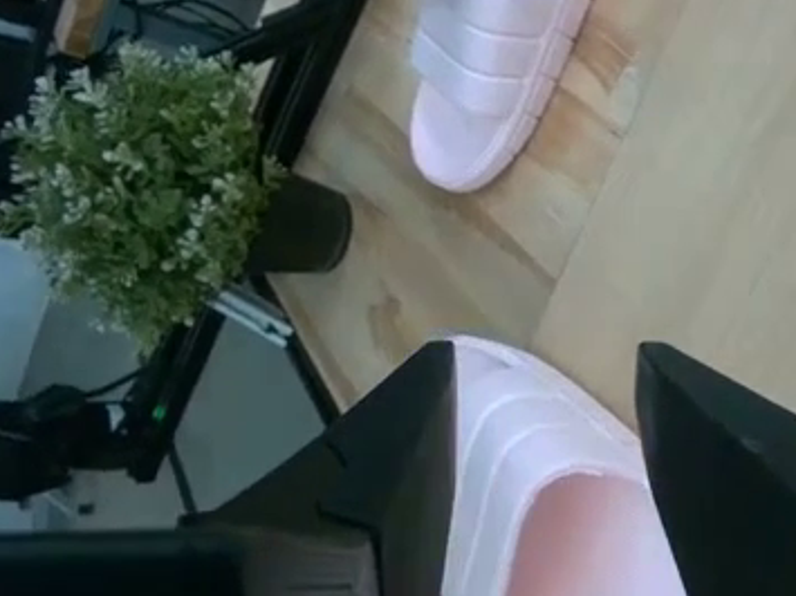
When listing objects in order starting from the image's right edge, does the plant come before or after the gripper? After
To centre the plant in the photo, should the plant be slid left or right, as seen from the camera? Right
